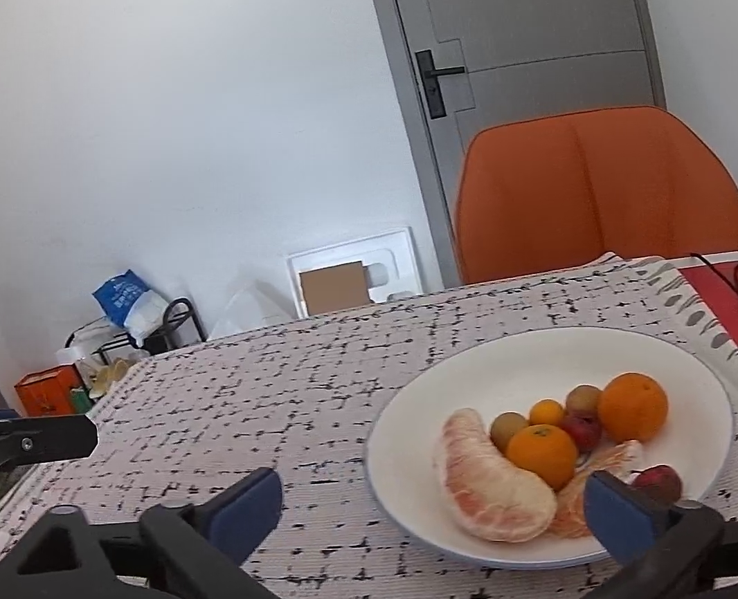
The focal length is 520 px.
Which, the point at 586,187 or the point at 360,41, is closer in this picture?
the point at 586,187

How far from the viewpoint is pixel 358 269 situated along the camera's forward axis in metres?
1.844

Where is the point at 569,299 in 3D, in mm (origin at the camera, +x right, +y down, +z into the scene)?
(187, -2, 460)

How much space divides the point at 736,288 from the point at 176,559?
1.608 feet

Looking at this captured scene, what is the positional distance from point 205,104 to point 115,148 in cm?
44.9

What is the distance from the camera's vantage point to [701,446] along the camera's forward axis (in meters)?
0.215

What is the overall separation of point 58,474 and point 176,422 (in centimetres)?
14.8

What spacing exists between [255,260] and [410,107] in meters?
0.806

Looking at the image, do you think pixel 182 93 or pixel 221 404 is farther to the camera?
pixel 182 93

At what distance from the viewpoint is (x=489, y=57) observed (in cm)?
154.4

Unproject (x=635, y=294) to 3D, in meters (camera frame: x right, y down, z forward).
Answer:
(0.245, -0.009, 0.435)

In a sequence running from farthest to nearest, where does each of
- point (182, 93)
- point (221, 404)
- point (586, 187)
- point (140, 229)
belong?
point (140, 229) > point (182, 93) > point (586, 187) > point (221, 404)

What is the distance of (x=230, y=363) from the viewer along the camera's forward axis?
569 mm

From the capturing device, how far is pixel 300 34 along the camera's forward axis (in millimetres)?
1617

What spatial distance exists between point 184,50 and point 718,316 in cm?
190.8

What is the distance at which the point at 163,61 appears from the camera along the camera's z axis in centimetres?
171.7

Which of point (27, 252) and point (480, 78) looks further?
point (27, 252)

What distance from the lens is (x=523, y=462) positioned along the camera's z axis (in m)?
0.248

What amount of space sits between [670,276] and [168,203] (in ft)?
6.161

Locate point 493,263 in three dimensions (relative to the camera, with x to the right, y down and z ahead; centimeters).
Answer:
(18.1, -5.4, 74.1)

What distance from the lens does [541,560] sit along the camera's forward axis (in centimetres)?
18.1

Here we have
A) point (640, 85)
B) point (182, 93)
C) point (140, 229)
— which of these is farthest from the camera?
point (140, 229)

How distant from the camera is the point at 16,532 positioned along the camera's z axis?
0.358m
